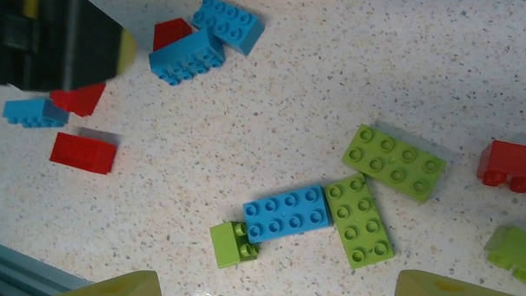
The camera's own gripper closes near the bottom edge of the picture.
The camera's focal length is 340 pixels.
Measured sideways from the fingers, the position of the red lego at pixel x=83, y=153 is 18.8 centimeters to the left.
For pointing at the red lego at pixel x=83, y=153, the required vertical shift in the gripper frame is down.
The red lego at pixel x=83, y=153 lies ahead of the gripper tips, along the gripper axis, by 23.2 centimeters.
